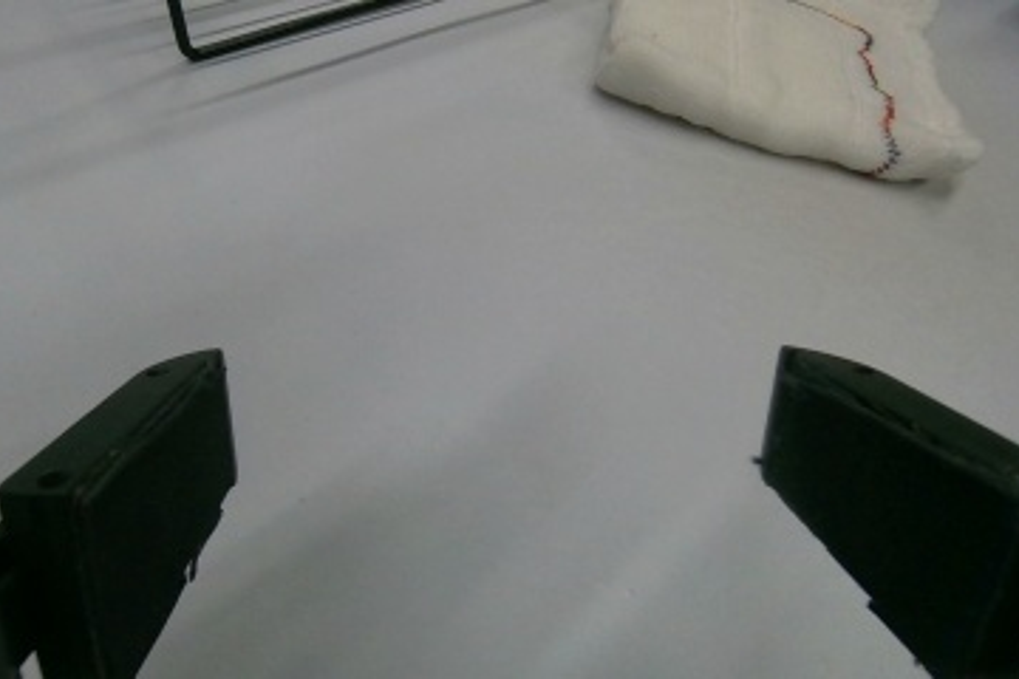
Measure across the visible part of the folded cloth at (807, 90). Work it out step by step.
Real size ≈ 14.0 cm
Opposite edges: (604, 90), (943, 90)
Apparent size = 943 - 604 = 339 px
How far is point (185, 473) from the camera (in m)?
0.08
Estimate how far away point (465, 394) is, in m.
0.15
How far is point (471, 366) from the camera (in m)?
0.16
